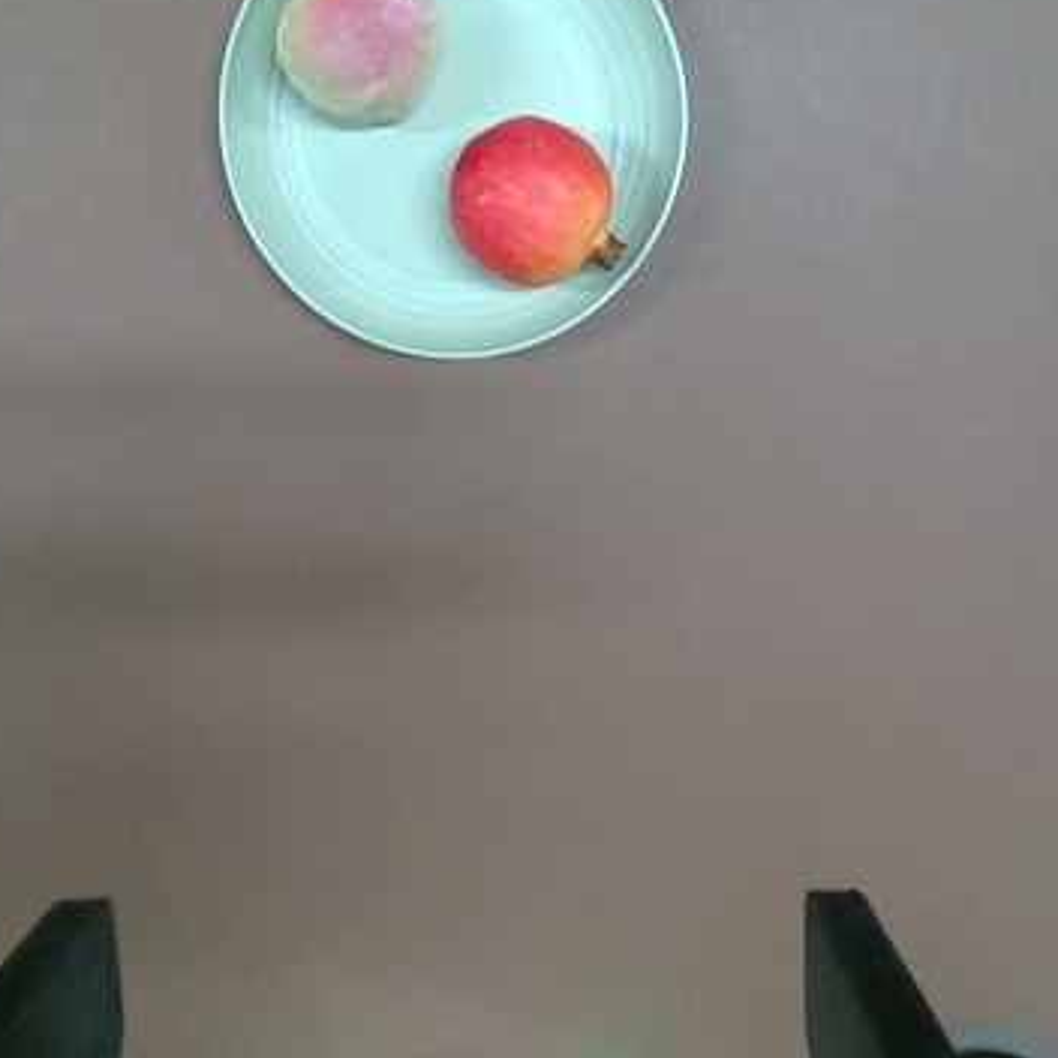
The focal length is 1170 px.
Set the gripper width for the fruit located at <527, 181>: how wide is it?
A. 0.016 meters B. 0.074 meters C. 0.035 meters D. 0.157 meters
B
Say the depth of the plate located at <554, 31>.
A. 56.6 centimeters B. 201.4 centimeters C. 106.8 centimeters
A
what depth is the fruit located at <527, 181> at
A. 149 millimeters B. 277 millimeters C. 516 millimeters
C
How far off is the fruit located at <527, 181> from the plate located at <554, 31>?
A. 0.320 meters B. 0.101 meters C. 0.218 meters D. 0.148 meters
B
